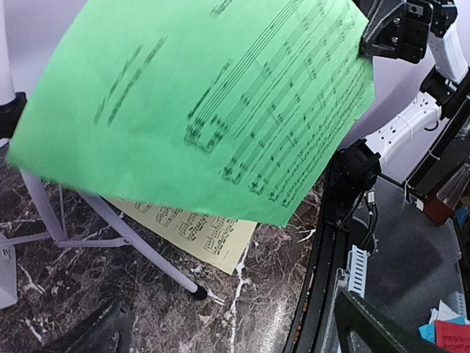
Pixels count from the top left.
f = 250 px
Prompt: Give the horizontal offset in the image from the fingertips to the yellow sheet located at x=199, y=229.
a: right by 55 millimeters
b: left by 55 millimeters
Response: b

Prompt: Along the line the hand is pointing, how far ahead of the fingertips does the yellow sheet located at x=199, y=229 lie?
a: 289 millimeters
b: 591 millimeters
Response: a

